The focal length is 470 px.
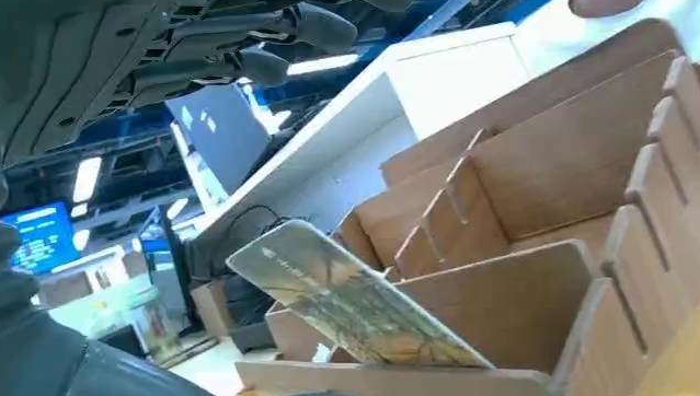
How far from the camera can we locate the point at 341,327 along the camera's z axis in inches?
5.44

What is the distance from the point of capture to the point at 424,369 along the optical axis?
128 mm

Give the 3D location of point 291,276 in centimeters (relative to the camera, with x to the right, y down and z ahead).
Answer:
(-1.6, 2.1, 12.6)

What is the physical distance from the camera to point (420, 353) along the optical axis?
0.414 ft

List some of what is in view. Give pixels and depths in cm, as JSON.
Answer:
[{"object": "card", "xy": [350, 304], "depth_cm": 12.3}]

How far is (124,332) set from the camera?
112.7cm

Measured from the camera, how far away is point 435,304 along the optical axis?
153 millimetres

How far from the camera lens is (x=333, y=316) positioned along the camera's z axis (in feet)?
0.44

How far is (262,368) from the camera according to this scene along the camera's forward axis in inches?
8.62

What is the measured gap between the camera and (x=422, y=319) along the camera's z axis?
10.9cm
